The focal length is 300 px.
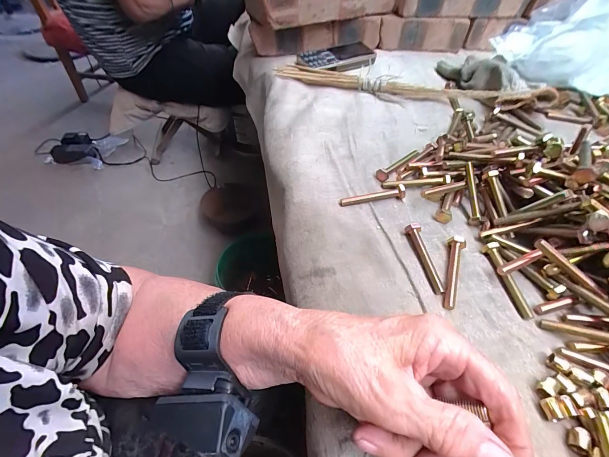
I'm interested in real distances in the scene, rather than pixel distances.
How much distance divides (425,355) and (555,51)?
49.2cm

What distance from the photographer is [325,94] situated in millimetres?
437

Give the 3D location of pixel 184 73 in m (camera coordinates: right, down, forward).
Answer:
(-0.389, -0.502, 0.975)

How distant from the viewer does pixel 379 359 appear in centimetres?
13.8

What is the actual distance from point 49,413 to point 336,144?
0.342 meters

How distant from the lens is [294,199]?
30.3 centimetres

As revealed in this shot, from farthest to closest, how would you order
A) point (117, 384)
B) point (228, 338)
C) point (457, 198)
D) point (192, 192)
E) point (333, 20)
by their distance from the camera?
point (192, 192), point (333, 20), point (457, 198), point (117, 384), point (228, 338)

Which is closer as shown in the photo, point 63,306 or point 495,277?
point 63,306

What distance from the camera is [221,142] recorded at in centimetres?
118.0

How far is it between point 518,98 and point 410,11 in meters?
0.265

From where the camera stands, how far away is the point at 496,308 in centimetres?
23.0

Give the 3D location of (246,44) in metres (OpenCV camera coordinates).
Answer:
(-0.105, -0.333, 0.547)

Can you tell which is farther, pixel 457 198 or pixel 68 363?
pixel 457 198

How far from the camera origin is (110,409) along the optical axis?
24.9 centimetres

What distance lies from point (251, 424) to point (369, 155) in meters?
0.283

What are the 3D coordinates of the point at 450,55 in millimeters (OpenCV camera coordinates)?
(263, -312, 543)

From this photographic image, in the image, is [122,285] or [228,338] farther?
[122,285]

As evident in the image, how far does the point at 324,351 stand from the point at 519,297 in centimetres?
17.7

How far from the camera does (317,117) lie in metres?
0.396

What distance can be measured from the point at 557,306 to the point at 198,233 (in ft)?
2.768

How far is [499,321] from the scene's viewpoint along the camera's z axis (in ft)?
0.735

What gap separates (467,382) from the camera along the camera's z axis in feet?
0.461

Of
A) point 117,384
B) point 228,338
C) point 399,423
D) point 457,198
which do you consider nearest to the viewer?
point 399,423
